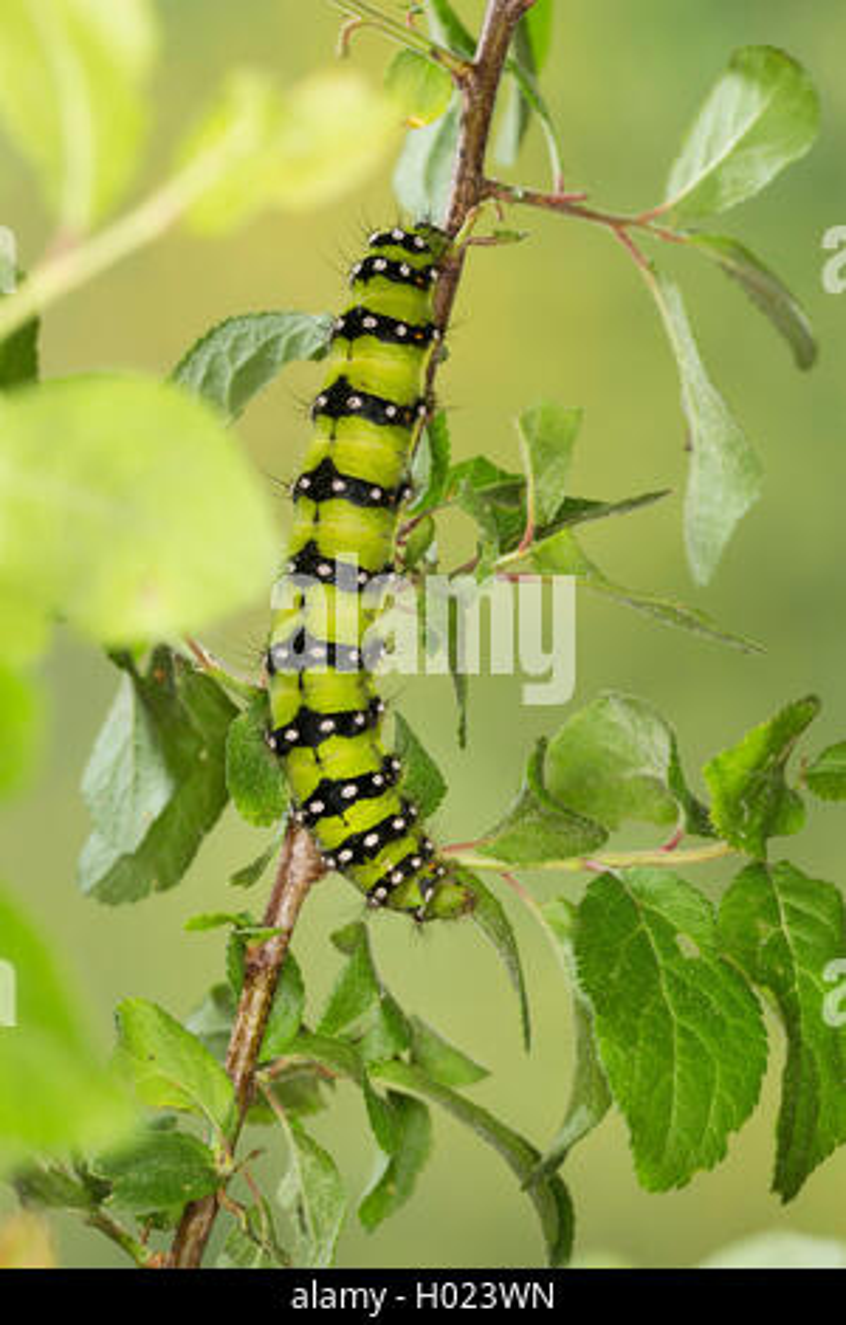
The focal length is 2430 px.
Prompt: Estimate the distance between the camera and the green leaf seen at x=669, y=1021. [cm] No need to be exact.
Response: 21 centimeters

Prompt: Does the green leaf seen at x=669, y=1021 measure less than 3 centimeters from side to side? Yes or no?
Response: yes

